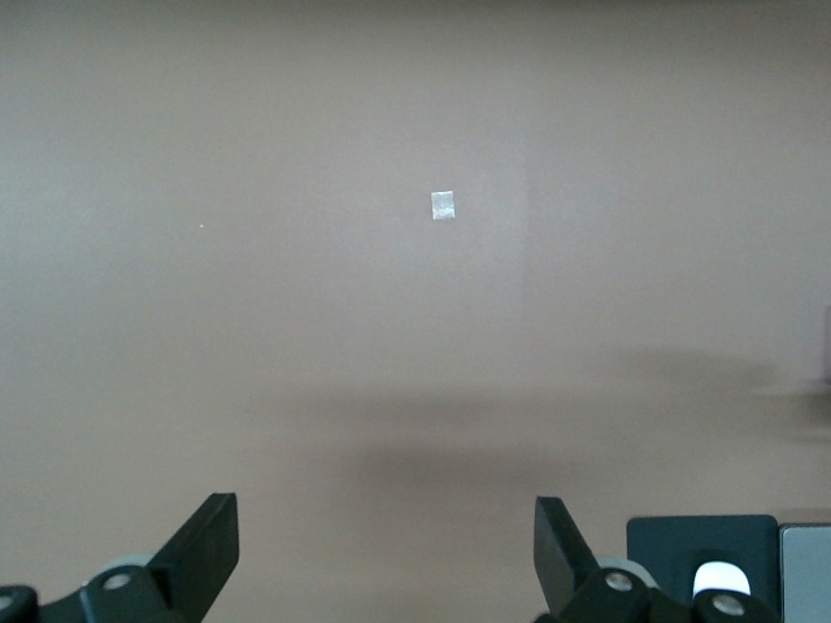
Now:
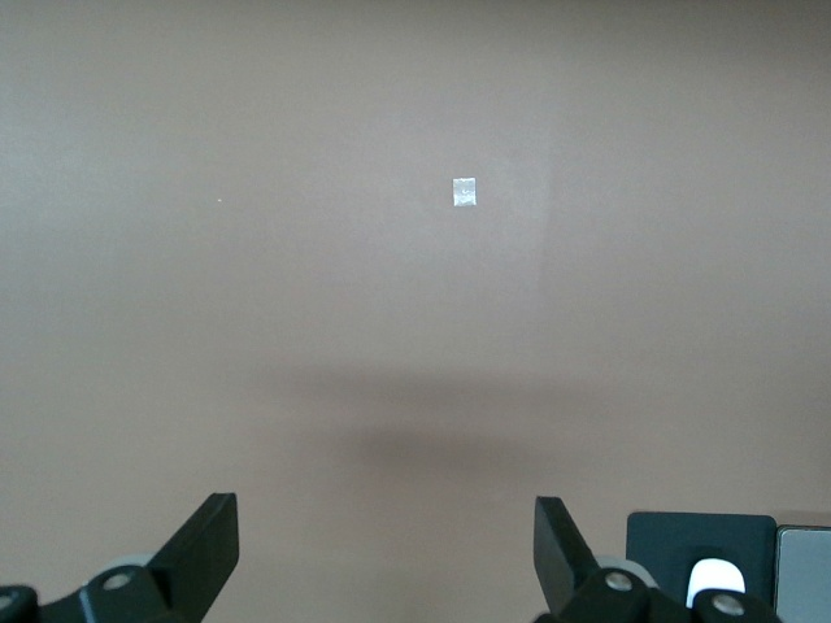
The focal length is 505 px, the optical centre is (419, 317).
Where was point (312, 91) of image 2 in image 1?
[288, 115]
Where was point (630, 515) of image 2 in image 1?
[629, 522]
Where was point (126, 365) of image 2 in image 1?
[116, 394]
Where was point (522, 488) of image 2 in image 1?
[519, 500]
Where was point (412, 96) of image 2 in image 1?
[386, 114]
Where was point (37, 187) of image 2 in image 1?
[21, 223]
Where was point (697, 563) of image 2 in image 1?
[700, 568]
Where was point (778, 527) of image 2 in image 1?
[779, 526]
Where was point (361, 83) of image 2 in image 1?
[336, 104]
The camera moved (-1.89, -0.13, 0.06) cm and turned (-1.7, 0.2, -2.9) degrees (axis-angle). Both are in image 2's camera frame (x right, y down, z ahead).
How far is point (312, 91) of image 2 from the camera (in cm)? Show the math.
Match in image 1: (288, 115)
Lens distortion: small
With the camera's turn undone = (288, 115) rotated by (1.7, -0.2, 2.9) degrees = (295, 91)
Shift in x = 295 - 312 = -17 px
Pixels from centre = 295 - 419 = -124 px
Depth = (focal length * move right - pixels from centre * move ahead) / shift = (505 * (-1.89) - (-124) * 0.06) / (-17) = (-954.45 - (-7.44)) / (-17) = -947.01 / (-17) = 55.7 cm
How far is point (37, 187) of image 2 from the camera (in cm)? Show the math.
Match in image 1: (21, 223)
Lens distortion: small
With the camera's turn undone = (21, 223) rotated by (1.7, -0.2, 2.9) degrees = (21, 187)
Shift in x = 21 - 37 = -16 px
Pixels from centre = 21 - 419 = -398 px
Depth = (focal length * move right - pixels from centre * move ahead) / shift = (505 * (-1.89) - (-398) * 0.06) / (-16) = (-954.45 - (-23.88)) / (-16) = -930.57 / (-16) = 58.2 cm
